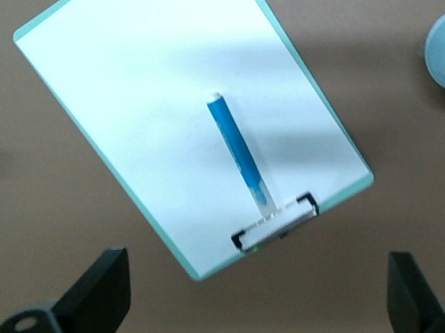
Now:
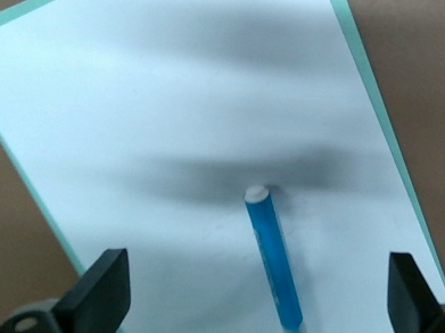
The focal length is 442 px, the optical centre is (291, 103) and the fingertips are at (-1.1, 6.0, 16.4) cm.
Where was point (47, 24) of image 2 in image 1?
[69, 15]
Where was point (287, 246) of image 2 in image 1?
[241, 130]
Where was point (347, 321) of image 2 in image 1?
[292, 178]
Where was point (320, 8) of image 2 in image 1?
out of view
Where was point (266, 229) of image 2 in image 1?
[223, 119]
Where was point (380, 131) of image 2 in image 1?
[281, 42]
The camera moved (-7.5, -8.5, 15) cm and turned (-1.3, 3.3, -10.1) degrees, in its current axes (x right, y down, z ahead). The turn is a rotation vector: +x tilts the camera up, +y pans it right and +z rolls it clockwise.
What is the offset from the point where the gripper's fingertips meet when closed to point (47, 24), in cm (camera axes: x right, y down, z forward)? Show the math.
Match in image 1: (69, 15)
Lens distortion: small
With the camera's turn undone = (69, 15) rotated by (1.3, -3.3, 10.1) degrees = (56, -40)
Shift in y = -40 − 24 = -64 px
Pixels from centre = -40 − 103 = -143 px
Depth = (focal length × move down − pixels from centre × move ahead) / shift = (442 × (-8.5) − (-143) × 15) / (-64) = (-3757 − (-2145)) / (-64) = -1612 / (-64) = 25.2 cm
Right of the camera ≈ -14.1 cm
Down from the camera ≈ -4.6 cm
Offset = (right, down, depth) − fingertips = (-14.1, -4.6, 25.2) − (-1.1, 6.0, 16.4) = (-13.0, -10.6, 8.8) cm
If I closed now, would that point be between the fingertips? no
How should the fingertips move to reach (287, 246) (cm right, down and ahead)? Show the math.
Match in image 1: (241, 130)
Lens distortion: small
With the camera's turn undone = (241, 130) rotated by (1.3, -3.3, 10.1) degrees = (212, 109)
Shift in y = 109 − 246 = -137 px
Pixels from centre = 109 − 103 = 6 px
Depth = (focal length × move down − pixels from centre × move ahead) / shift = (442 × (-8.5) − 6 × 15) / (-137) = (-3757 − 90) / (-137) = -3847 / (-137) = 28.1 cm
Right of the camera = (x − centre x) × depth / focal length = (287 − 291) × 28.1 / 442 = -0.3 cm
Down from the camera = (y − centre y) × depth / focal length = (246 − 103) × 28.1 / 442 = 9.1 cm
Offset = (right, down, depth) − fingertips = (-0.3, 9.1, 28.1) − (-1.1, 6.0, 16.4) = (0.8, 3.1, 11.7) cm
If I closed now, would that point be between the fingertips? no
